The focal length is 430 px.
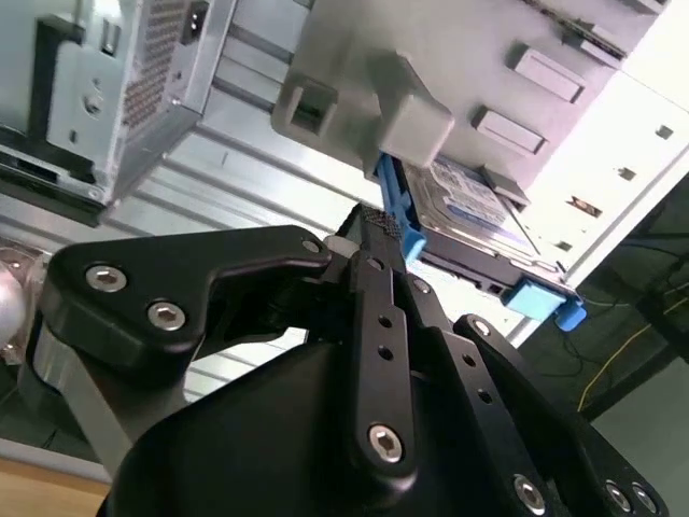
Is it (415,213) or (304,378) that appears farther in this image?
(415,213)

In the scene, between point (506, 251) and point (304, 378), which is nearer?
point (304, 378)

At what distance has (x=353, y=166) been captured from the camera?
0.356 meters

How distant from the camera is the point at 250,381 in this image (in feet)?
0.238

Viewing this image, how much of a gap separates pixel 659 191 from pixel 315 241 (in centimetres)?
38.7

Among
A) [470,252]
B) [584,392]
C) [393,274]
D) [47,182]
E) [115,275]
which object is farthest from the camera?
[584,392]

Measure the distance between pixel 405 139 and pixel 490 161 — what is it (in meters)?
0.178

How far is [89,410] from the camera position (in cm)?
6.7

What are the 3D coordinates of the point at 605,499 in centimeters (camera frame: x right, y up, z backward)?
(4.7, -4.4, -7.6)

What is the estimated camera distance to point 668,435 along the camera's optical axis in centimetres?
152.6

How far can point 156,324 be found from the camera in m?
0.068

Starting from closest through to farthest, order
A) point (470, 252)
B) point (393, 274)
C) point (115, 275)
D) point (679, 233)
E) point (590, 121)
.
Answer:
point (115, 275) < point (393, 274) < point (470, 252) < point (590, 121) < point (679, 233)

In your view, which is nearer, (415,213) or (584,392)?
(415,213)

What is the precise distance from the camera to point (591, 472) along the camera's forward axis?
0.266ft

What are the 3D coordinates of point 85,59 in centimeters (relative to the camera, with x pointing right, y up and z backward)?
(-9.6, 7.3, -15.7)

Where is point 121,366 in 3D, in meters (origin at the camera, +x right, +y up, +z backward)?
(-0.035, -0.017, -0.067)

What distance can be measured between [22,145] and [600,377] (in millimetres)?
1960

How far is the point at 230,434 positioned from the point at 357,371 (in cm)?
2.4

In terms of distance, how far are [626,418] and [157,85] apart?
2043mm

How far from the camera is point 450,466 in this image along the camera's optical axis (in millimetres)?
73

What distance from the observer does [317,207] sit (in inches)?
15.08

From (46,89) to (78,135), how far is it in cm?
1.9

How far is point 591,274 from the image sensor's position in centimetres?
138.5
